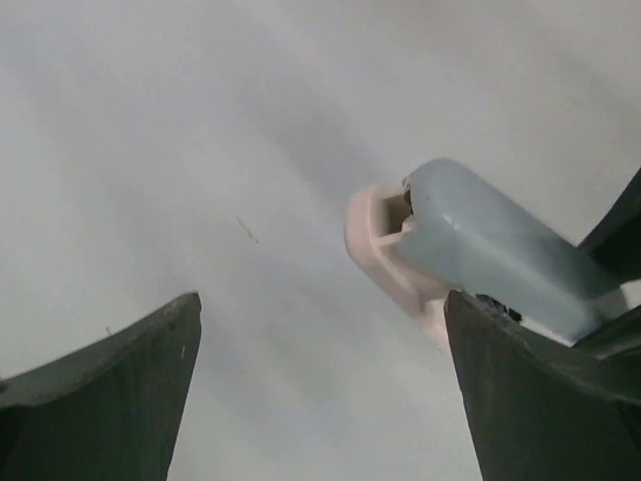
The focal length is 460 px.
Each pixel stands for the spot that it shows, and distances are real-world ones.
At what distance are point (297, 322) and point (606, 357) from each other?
20.2 cm

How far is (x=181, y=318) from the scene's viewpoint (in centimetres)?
13.5

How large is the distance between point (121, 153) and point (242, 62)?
11.9cm

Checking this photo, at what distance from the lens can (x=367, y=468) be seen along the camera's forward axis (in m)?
0.301

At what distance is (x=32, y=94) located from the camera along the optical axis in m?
0.383

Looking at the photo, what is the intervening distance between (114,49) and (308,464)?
0.350 metres

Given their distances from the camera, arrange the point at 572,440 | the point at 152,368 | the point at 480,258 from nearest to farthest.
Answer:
the point at 572,440 → the point at 152,368 → the point at 480,258

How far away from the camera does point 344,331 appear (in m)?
0.311

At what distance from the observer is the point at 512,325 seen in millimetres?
110

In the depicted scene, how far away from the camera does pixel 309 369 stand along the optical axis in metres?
0.314

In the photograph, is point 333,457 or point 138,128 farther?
point 138,128

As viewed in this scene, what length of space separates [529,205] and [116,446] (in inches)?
10.72

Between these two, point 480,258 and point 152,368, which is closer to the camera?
point 152,368

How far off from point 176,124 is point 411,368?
0.248 meters

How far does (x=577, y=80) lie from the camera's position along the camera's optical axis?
0.290 metres

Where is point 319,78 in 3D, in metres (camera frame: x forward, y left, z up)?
(0.329, 0.000, 0.116)

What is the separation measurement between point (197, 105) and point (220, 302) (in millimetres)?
150

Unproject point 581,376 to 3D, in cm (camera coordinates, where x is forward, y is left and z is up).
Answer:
(8.0, -4.6, -2.4)

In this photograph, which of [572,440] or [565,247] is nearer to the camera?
[572,440]

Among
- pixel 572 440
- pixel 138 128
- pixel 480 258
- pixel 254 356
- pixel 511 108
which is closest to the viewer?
pixel 572 440

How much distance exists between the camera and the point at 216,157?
34.2 centimetres

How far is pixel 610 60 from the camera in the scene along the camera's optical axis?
0.287 m

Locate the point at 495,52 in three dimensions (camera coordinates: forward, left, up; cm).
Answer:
(30.3, -11.7, 12.6)
